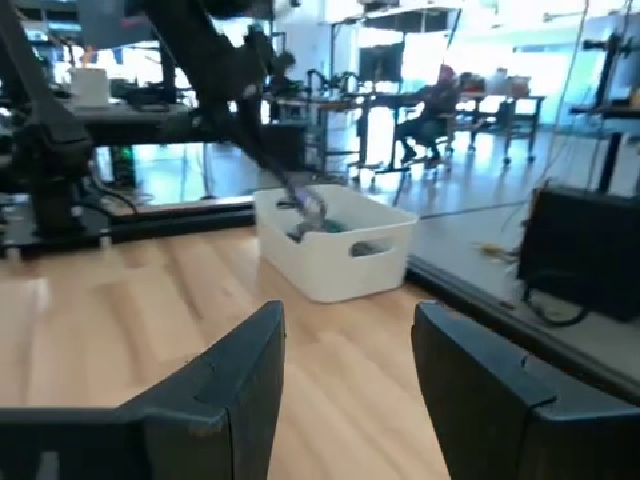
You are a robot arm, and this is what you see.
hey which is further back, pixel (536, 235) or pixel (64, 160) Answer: pixel (536, 235)
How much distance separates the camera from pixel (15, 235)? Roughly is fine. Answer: 550 mm
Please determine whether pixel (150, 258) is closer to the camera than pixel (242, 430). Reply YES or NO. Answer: NO
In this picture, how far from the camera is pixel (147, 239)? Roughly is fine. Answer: 612 mm
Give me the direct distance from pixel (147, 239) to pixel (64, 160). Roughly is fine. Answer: 145 mm
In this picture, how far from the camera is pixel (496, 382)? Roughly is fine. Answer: 68 mm
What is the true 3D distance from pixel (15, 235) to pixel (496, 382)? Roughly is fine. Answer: 642 mm
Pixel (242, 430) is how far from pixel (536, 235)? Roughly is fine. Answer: 2505 mm
